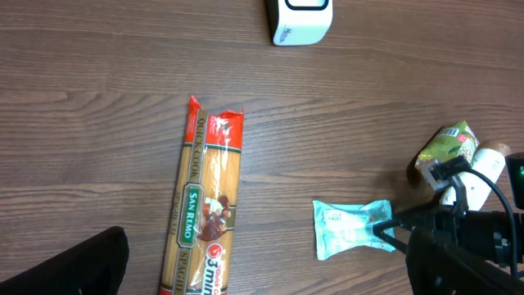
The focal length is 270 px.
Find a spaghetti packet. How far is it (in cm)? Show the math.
Position in the image: (197, 256)
Endpoints: (174, 195), (236, 204)
Span in the image = sqrt((236 - 174)**2 + (204 - 195)**2) = 63 px
Actual span ~ 8.2 cm
Distance from the camera = focal length * actual span / span in the image = 270 * 8.2 / 63 = 35.1 cm
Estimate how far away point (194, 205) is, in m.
0.34
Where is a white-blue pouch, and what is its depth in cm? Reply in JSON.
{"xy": [345, 221], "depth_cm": 42.4}
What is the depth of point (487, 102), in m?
0.55
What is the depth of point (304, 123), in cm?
43.4
